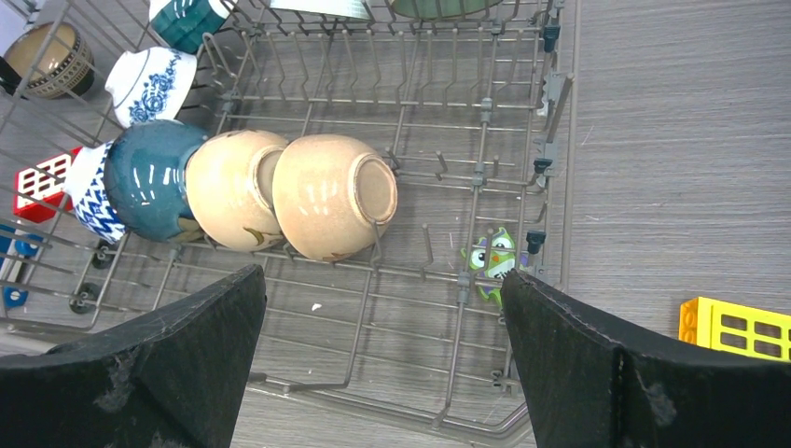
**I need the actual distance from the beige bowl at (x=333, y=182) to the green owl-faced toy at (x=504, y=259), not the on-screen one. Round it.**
The beige bowl at (x=333, y=182) and the green owl-faced toy at (x=504, y=259) are 18 centimeters apart.

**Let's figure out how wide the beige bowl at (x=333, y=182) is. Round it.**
The breadth of the beige bowl at (x=333, y=182) is about 10 centimeters.

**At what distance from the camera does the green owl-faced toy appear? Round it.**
The green owl-faced toy has a depth from the camera of 38 centimeters.

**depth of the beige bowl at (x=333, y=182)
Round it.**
The distance between the lens and the beige bowl at (x=333, y=182) is 31 centimeters.

